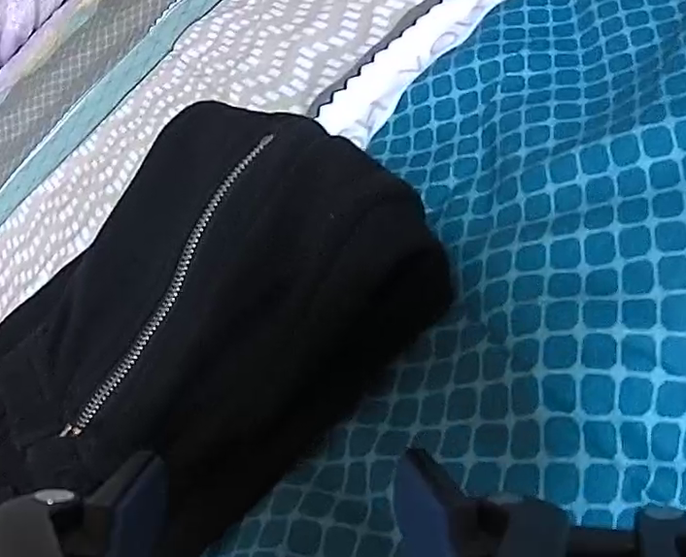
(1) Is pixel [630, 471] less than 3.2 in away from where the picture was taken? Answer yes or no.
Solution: No.
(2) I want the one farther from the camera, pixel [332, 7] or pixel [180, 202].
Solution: Pixel [332, 7].
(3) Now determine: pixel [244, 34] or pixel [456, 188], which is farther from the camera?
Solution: Pixel [244, 34].
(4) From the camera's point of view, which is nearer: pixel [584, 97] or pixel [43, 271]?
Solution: Pixel [584, 97].
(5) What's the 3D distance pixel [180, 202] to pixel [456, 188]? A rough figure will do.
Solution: 5 in.
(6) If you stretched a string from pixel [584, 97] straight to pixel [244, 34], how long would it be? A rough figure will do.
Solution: 12 in.
